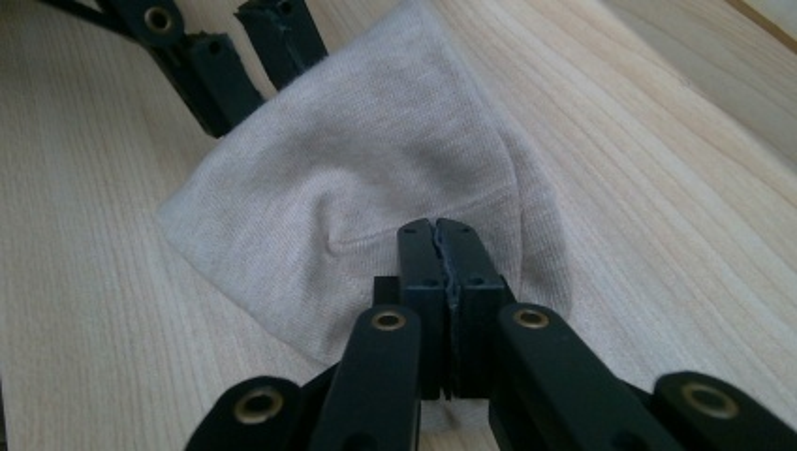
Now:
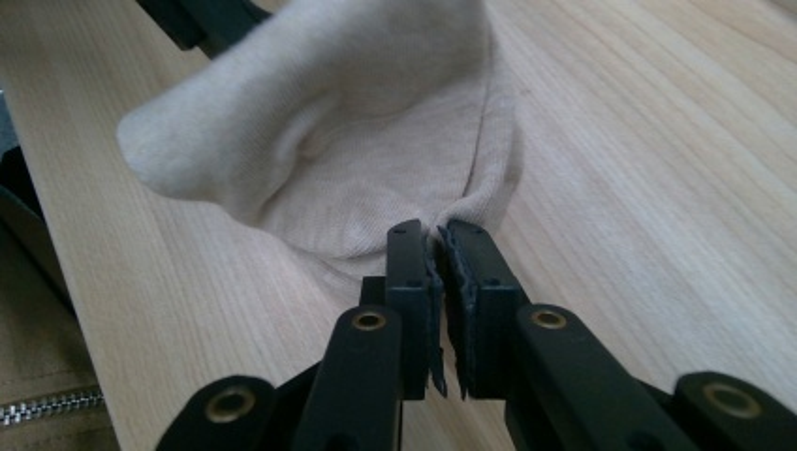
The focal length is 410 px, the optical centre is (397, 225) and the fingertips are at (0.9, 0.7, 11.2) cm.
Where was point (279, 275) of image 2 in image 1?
[240, 335]
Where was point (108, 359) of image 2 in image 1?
[24, 416]
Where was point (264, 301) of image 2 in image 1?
[219, 363]
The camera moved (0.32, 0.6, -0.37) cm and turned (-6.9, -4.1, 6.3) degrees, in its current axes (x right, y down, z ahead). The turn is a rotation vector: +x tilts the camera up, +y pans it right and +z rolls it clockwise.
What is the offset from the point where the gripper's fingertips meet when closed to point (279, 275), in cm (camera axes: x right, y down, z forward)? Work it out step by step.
Match in image 1: (240, 335)
Lens distortion: small
Corrected for the turn = (240, 335) rotated by (6.9, 4.1, -6.3) degrees = (286, 296)
Disparity in y = 296 - 275 = 21 px
Pixels from centre = 296 - 225 = 71 px
Depth = (focal length * move down - pixels from centre * move ahead) / disparity = (410 * 0.6 - 71 * (-0.37)) / 21 = (246 - (-26.27)) / 21 = 272.27 / 21 = 13.0 cm
Right of the camera = (x - centre x) * depth / focal length = (279 - 397) * 13.0 / 410 = -3.7 cm
Down from the camera = (y - centre y) * depth / focal length = (275 - 225) * 13.0 / 410 = 1.6 cm
Offset = (right, down, depth) - fingertips = (-3.7, 1.6, 13.0) - (0.9, 0.7, 11.2) = (-4.6, 0.9, 1.8) cm
Between the fingers? maybe
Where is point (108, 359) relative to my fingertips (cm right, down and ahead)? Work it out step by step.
Match in image 1: (24, 416)
Lens distortion: small
Corrected for the turn = (24, 416) rotated by (6.9, 4.1, -6.3) degrees = (109, 384)
Disparity in y = 384 - 359 = 25 px
Pixels from centre = 384 - 225 = 159 px
Depth = (focal length * move down - pixels from centre * move ahead) / disparity = (410 * 0.6 - 159 * (-0.37)) / 25 = (246 - (-58.83)) / 25 = 304.83 / 25 = 12.2 cm
Right of the camera ≈ -8.7 cm
Down from the camera ≈ 4.1 cm
Offset = (right, down, depth) - fingertips = (-8.7, 4.1, 12.2) - (0.9, 0.7, 11.2) = (-9.6, 3.4, 1.0) cm
Between the fingers? no
